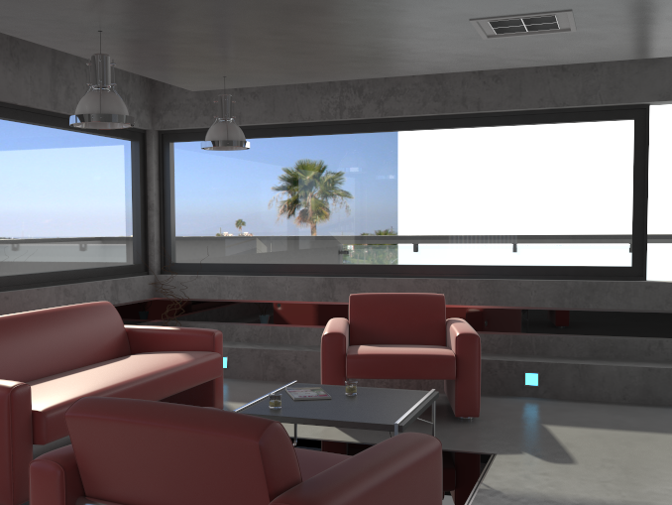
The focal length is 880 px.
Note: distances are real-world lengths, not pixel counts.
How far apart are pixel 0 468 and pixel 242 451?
2309 mm

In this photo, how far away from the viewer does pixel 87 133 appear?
809 centimetres

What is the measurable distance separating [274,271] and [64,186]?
222 cm

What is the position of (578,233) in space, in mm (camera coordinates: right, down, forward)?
(2130, -162, 7960)

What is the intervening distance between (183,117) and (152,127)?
1.21ft

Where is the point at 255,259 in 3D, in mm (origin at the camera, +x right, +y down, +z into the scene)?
(-821, 71, 8884)

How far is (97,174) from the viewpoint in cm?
826

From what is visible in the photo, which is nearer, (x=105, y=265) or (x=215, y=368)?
(x=215, y=368)

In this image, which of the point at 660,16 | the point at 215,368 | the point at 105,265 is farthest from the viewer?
the point at 105,265

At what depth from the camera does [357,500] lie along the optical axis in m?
2.70

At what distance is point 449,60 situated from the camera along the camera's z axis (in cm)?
645

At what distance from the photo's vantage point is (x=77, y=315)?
632cm

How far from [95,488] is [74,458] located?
13cm

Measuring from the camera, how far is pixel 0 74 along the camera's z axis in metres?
6.68

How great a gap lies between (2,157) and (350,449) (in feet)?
12.0

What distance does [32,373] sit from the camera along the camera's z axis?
18.4 ft

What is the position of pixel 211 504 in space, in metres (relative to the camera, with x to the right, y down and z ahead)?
(-0.39, 0.80, 2.74)

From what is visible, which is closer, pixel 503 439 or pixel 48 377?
pixel 48 377

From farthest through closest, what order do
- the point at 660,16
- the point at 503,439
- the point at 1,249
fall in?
the point at 1,249, the point at 503,439, the point at 660,16

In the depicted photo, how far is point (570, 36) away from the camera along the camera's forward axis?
5722mm

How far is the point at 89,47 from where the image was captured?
18.6 feet

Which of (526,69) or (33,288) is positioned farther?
(526,69)

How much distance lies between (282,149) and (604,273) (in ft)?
10.6
